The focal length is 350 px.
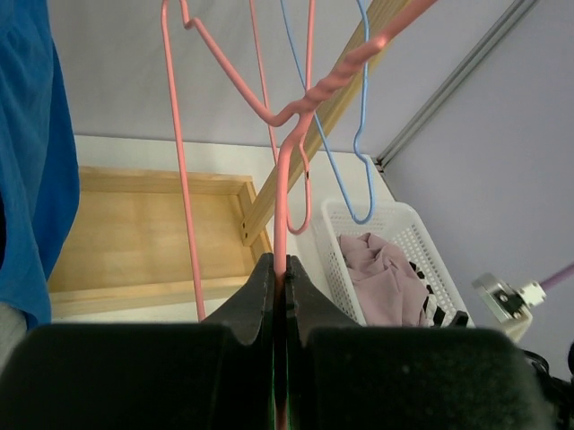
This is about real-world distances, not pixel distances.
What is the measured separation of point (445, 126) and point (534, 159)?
241 mm

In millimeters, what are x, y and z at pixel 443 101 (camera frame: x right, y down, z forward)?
(408, -307, 913)

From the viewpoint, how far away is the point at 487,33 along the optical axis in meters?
0.791

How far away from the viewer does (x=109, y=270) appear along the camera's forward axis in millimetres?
541

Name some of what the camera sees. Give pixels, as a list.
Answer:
- hanger (285,179)

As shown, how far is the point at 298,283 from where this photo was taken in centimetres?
10.8

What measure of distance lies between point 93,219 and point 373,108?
2.253 feet

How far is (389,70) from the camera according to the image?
793 millimetres

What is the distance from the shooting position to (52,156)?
1.333 ft

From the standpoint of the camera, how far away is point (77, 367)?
32 mm

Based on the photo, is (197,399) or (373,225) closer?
(197,399)

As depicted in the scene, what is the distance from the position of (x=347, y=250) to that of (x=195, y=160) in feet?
1.228

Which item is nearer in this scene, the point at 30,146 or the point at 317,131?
the point at 30,146

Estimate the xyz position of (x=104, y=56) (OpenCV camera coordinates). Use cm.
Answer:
(-29.6, -26.0, 55.7)

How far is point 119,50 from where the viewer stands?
21.89 inches

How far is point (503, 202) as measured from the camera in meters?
0.802

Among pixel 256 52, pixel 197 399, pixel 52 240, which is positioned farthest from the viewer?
pixel 256 52

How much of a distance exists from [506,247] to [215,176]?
67.2cm
